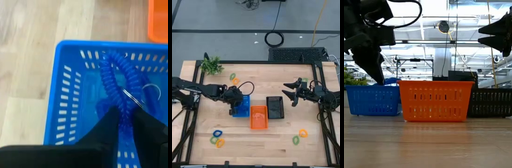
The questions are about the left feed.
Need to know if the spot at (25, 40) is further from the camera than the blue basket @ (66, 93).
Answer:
Yes.
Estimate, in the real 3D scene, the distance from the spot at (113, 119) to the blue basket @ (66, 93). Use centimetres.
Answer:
It comes to 7.9 centimetres.
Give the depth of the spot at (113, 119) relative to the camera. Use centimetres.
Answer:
I'd estimate 8.1 centimetres.
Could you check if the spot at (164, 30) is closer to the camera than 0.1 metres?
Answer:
No.
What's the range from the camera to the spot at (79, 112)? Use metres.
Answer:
0.178 metres or so.
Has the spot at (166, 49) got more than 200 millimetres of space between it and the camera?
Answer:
No.
